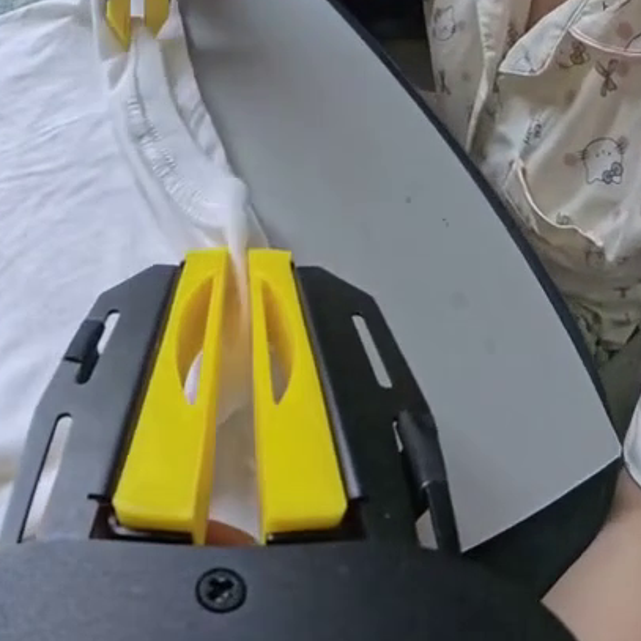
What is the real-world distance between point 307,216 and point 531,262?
0.119 metres

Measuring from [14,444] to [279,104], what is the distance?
0.236m

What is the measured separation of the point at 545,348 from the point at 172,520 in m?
0.189

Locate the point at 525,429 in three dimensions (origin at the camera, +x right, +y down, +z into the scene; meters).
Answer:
(0.090, 0.049, 0.185)

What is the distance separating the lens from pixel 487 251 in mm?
219

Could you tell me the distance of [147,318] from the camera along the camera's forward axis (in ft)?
0.301

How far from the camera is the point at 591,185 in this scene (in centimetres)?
29.4

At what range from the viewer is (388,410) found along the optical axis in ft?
0.277

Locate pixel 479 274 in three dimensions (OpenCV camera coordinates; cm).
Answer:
(7.8, -2.0, 21.3)

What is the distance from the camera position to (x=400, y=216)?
0.222 metres

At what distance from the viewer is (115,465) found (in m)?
0.067

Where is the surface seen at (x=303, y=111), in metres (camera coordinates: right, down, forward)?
(-0.008, -0.126, 0.249)

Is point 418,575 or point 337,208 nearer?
point 418,575

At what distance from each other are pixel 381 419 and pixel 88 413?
53 mm

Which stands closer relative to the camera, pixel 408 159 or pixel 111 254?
pixel 111 254

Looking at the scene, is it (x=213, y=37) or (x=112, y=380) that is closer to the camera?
(x=112, y=380)

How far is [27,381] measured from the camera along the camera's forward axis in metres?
0.170

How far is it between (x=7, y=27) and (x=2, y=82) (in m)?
0.094

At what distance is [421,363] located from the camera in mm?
193

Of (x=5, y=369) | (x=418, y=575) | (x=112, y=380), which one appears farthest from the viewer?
(x=5, y=369)

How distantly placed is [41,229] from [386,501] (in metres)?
0.215

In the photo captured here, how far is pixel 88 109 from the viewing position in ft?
0.757

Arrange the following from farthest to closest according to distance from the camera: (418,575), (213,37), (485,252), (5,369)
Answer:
(213,37), (485,252), (5,369), (418,575)
